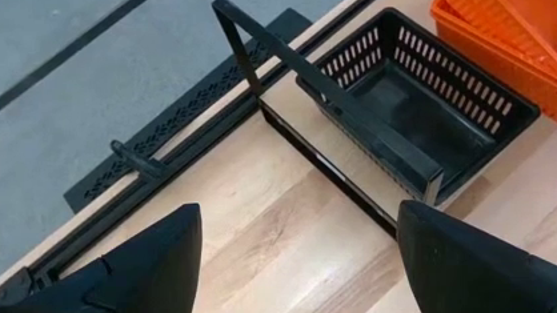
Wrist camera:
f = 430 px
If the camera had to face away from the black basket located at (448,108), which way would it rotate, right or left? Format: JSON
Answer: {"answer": "left"}
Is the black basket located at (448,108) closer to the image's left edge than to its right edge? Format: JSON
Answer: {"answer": "no"}
